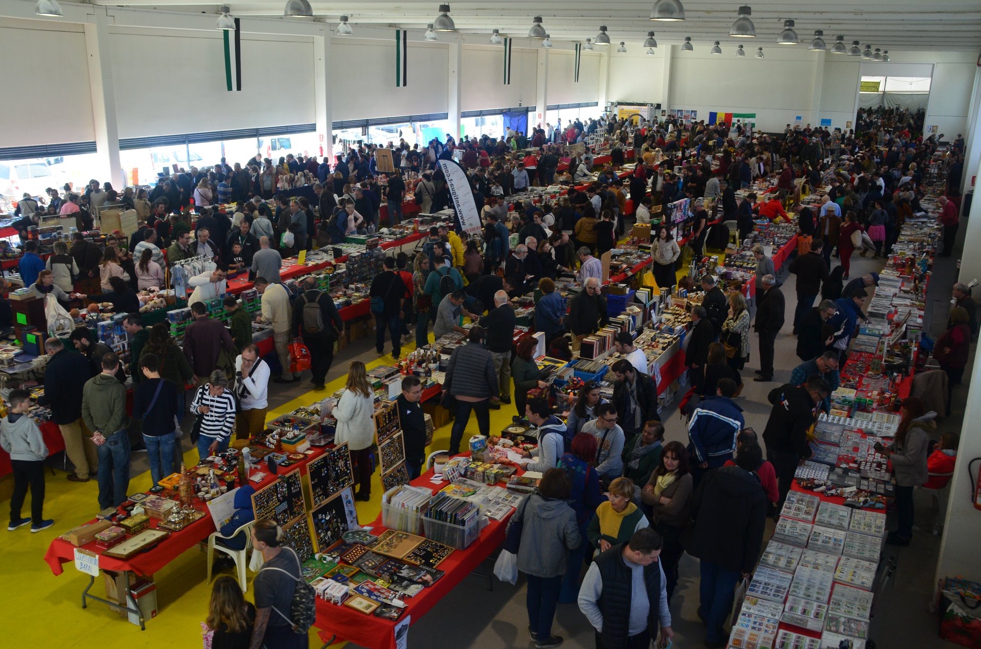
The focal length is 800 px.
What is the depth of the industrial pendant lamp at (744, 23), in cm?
854.7
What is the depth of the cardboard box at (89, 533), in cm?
542.6
